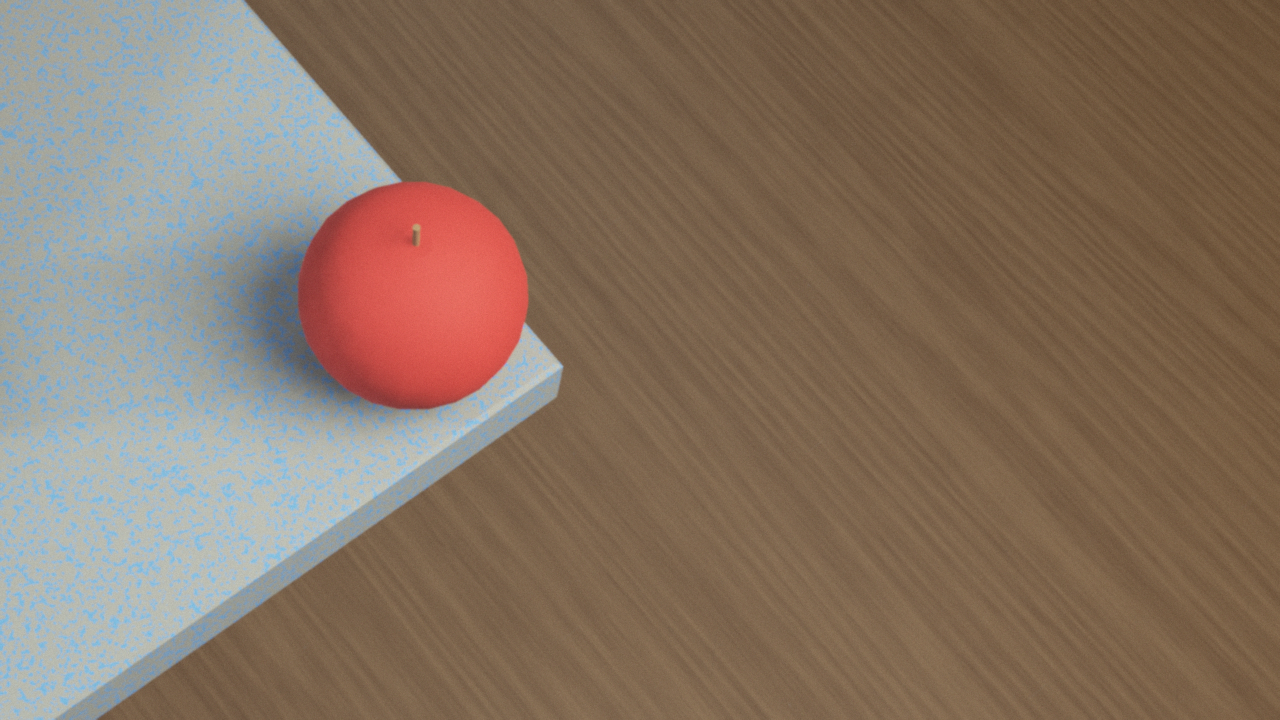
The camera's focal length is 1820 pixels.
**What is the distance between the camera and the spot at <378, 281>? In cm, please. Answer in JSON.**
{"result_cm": 58.7}

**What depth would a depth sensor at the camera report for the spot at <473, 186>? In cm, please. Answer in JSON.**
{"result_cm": 179.6}

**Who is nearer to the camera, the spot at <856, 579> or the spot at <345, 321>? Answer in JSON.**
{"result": "spot at <345, 321>"}

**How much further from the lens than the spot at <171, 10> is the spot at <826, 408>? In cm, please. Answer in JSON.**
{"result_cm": 103.2}

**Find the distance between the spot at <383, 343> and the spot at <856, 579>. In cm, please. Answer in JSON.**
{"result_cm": 113.0}

